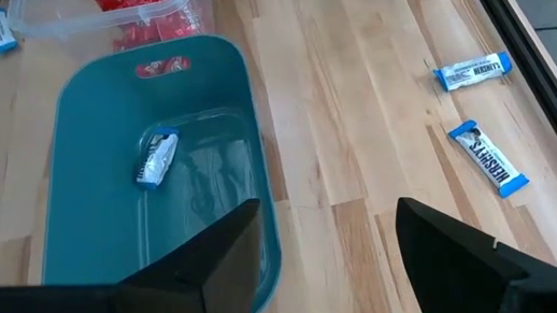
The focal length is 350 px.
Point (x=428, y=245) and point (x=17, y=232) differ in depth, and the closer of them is point (x=428, y=245).
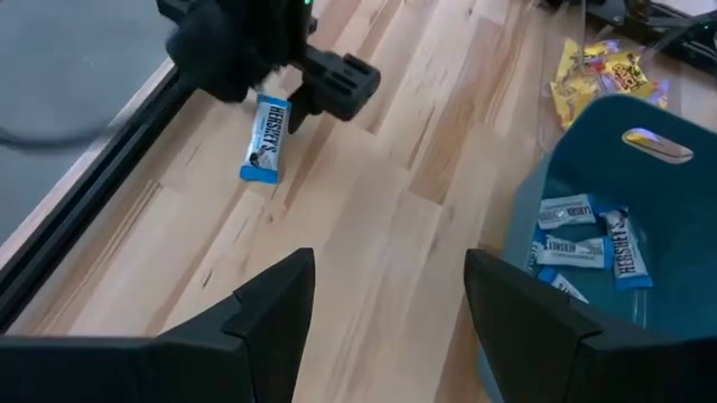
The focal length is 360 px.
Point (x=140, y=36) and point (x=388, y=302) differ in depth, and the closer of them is point (x=388, y=302).
